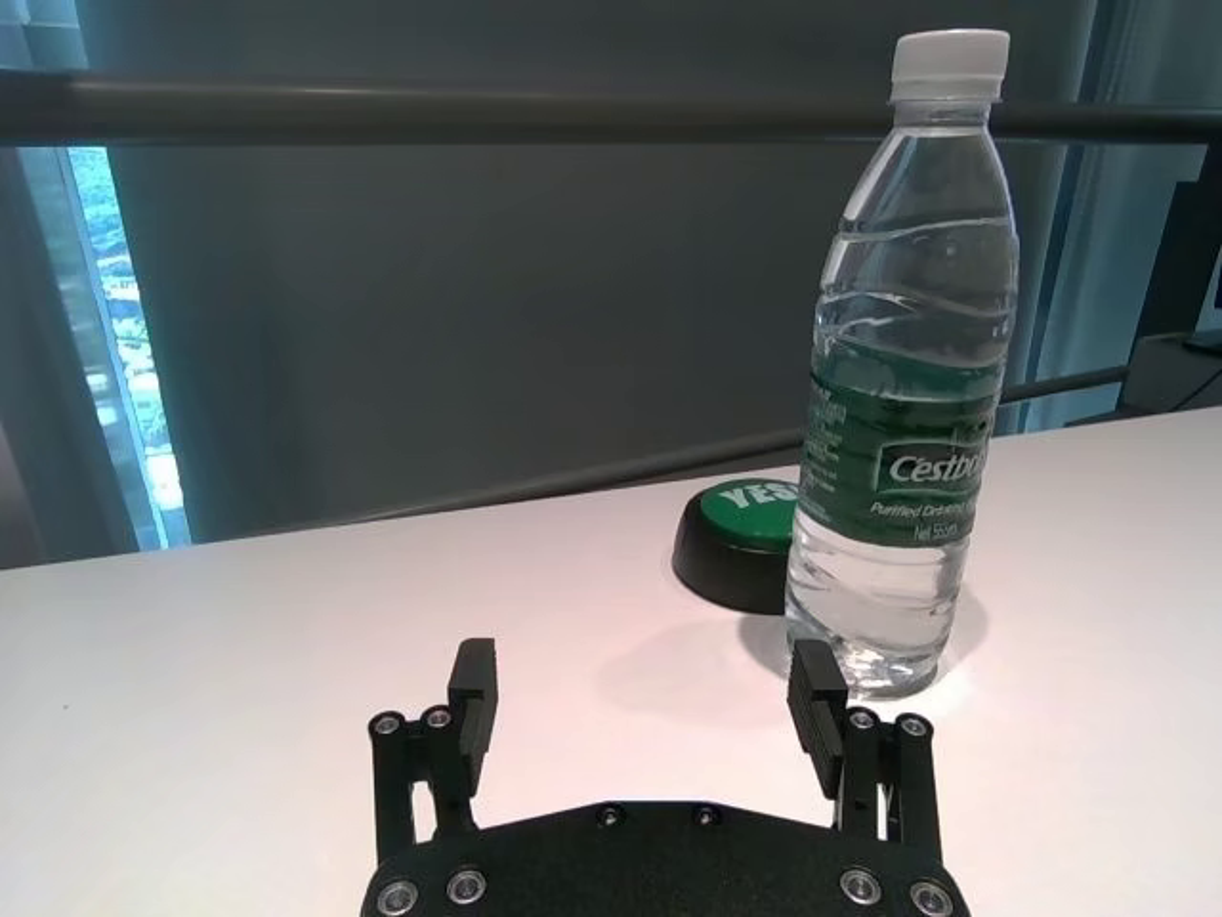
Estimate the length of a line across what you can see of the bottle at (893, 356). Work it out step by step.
Actual size ~ 6.0 cm
Edge pixels: (814, 342), (1002, 376)
Apparent size = sqrt((1002 - 814)**2 + (376 - 342)**2) = 191 px
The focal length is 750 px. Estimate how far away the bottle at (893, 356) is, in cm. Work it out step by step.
Depth = focal length * actual size / apparent size = 750 * 6.0 / 191 = 23.6 cm
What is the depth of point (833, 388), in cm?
25.0
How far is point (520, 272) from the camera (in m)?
0.827
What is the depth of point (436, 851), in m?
0.100
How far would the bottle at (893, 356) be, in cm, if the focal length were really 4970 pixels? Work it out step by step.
Depth = focal length * actual size / apparent size = 4970 * 6.0 / 191 = 156.1 cm
